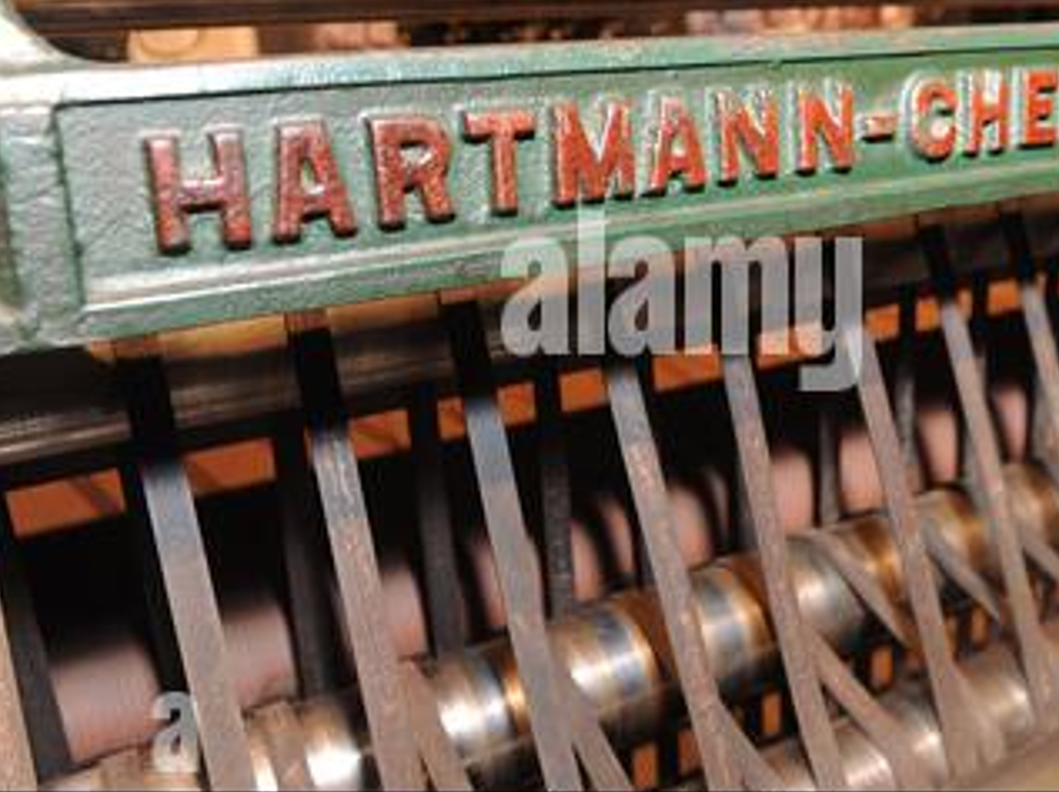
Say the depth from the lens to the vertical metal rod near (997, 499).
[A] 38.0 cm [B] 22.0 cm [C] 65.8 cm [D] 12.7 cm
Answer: [C]
